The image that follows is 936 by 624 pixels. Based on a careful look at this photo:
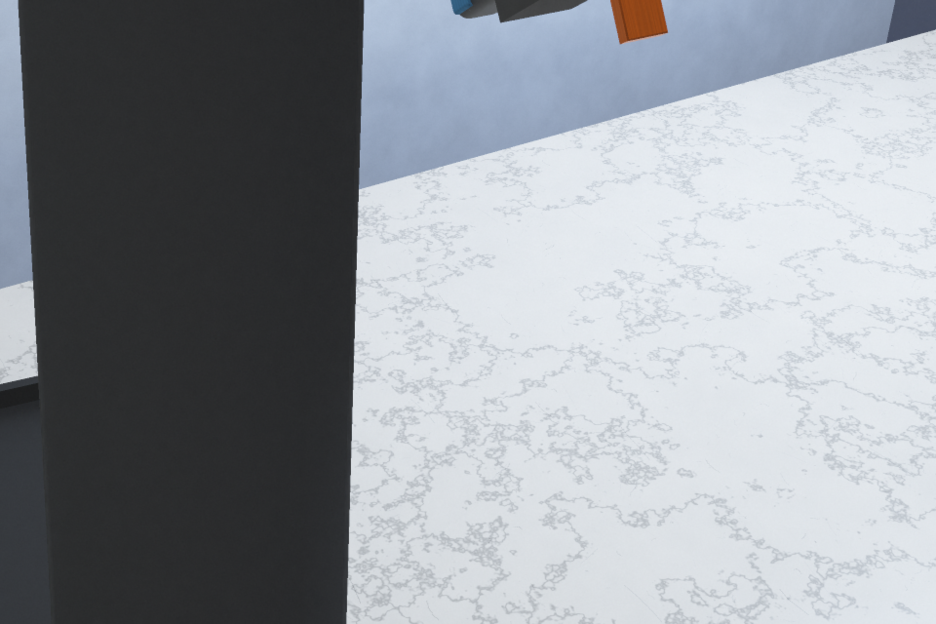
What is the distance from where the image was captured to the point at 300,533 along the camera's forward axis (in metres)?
0.199

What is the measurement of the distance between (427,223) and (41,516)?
394 mm

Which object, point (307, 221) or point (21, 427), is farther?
point (21, 427)

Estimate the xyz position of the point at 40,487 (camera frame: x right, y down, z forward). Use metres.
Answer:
(-0.226, 0.093, 0.592)

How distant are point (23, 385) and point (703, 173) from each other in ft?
1.903

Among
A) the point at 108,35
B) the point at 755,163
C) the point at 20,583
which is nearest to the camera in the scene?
the point at 108,35

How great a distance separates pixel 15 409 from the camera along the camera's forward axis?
2.132 ft

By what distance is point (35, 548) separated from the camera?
552mm

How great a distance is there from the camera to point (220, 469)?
187mm

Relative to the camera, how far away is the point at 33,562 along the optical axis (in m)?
0.544

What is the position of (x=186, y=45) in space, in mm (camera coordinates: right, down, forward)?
(-42, -40, 167)

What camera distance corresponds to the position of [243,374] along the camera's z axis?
184 millimetres

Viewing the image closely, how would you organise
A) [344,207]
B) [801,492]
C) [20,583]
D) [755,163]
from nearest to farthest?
[344,207]
[20,583]
[801,492]
[755,163]

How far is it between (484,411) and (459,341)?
0.078 m

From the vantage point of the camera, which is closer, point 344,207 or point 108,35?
point 108,35

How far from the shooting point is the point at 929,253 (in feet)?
2.758

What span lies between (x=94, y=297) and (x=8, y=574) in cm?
41.2

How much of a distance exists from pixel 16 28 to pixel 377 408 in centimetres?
46.1

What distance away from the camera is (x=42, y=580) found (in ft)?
1.751

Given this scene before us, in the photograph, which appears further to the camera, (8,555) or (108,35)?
(8,555)

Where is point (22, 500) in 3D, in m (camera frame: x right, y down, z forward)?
(-0.232, 0.098, 0.582)

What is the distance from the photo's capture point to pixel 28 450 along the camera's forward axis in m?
0.618

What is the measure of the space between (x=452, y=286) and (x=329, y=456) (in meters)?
0.588
